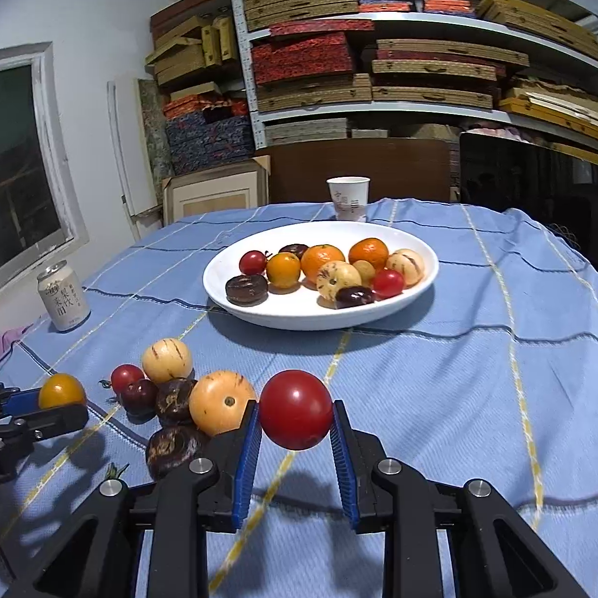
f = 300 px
- In the real world, how wide is the red tomato at <295, 405>?
- About 0.028 m
- Compute the depth of the red tomato at <295, 405> in camera coordinates.
- About 0.109 m
- Which is farther away in this picture, the orange fruit at <320, 254> or the paper cup?
- The paper cup
